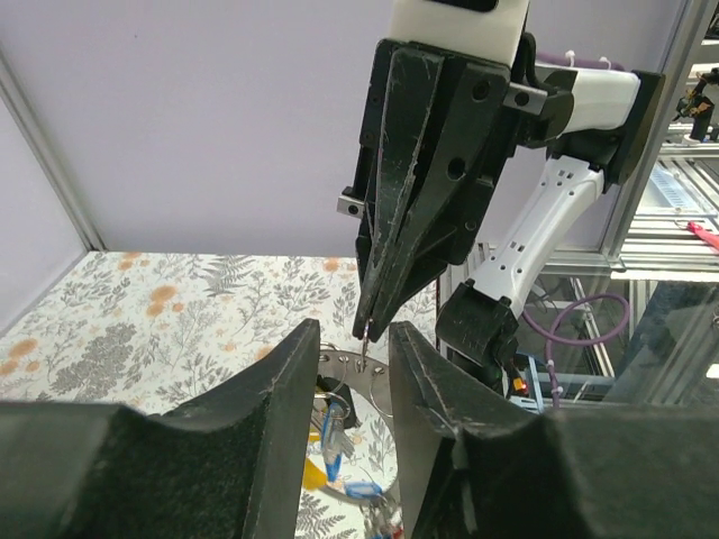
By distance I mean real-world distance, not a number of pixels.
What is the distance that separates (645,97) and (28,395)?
33.95 inches

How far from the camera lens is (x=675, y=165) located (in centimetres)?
101.5

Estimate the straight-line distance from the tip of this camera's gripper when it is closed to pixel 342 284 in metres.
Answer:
0.61

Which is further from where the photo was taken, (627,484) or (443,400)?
(443,400)

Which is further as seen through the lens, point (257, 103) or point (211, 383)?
point (257, 103)

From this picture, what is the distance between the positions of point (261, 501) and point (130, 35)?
797mm

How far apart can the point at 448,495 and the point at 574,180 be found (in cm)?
51.1

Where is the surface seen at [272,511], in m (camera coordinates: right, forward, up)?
(-0.017, 0.080, -0.044)

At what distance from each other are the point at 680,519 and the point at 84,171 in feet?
3.27

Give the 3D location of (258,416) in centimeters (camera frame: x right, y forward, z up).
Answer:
(-1.7, 7.0, -2.3)

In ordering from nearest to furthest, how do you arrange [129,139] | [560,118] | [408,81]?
1. [408,81]
2. [560,118]
3. [129,139]

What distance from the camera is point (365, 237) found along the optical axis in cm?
23.8

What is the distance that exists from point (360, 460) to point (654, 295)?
23.85 inches

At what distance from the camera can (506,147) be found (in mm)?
210

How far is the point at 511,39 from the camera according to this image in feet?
0.59

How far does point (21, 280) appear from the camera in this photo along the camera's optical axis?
2.538ft

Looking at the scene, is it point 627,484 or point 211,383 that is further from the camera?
point 211,383

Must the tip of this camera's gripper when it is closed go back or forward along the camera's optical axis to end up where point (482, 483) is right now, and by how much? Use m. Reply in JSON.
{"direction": "back", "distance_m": 0.098}

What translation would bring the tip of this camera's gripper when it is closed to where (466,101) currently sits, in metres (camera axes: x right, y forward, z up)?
(0.047, 0.030, 0.090)

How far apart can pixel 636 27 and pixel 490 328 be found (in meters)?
0.46

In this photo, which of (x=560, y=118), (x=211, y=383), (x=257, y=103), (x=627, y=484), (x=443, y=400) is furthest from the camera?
(x=257, y=103)

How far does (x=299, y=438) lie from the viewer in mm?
112

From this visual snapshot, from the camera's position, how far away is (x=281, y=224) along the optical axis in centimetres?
85.0

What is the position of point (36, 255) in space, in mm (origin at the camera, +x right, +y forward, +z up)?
(-607, 804, 37)

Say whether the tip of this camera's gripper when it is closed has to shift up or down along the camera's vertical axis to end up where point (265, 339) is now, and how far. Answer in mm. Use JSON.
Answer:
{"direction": "down", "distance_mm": 80}

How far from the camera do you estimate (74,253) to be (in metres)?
0.89

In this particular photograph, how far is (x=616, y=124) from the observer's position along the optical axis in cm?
46.1
